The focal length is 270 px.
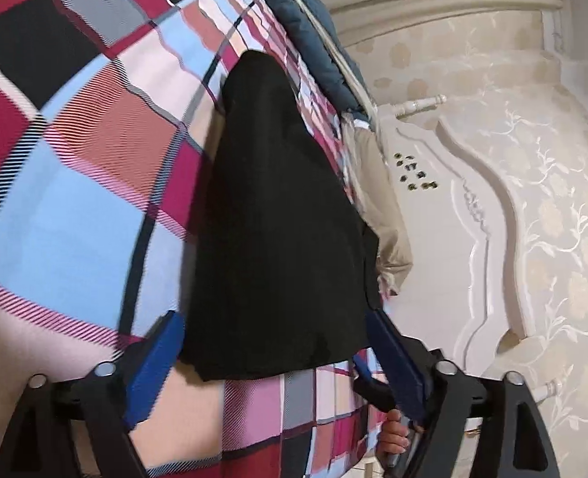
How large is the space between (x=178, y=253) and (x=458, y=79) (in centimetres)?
186.2

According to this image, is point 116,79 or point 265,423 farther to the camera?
point 265,423

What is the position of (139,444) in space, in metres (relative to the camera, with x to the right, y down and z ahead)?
(-0.062, 0.085, 0.072)

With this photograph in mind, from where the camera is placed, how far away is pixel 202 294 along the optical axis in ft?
0.406

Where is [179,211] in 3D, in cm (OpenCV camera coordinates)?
(-6.1, -1.5, 13.4)

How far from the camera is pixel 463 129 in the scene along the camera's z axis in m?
1.150

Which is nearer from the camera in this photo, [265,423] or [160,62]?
[160,62]

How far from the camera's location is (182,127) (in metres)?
0.148

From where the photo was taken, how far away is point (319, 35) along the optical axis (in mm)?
638

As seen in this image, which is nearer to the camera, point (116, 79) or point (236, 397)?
point (116, 79)

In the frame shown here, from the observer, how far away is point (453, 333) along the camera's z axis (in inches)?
30.07

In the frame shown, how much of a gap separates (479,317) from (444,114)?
111.8cm

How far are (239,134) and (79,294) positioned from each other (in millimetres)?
126

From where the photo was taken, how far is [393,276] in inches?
33.29

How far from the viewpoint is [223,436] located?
0.385 feet

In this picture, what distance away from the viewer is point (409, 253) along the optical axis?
32.26 inches

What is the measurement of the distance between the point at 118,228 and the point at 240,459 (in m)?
0.148

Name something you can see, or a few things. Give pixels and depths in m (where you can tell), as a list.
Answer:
- blue quilt [310,35]: 0.612 m
- plaid bed cover [55,167]: 0.069 m
- black pants [275,232]
- beige garment [380,193]: 0.708 m
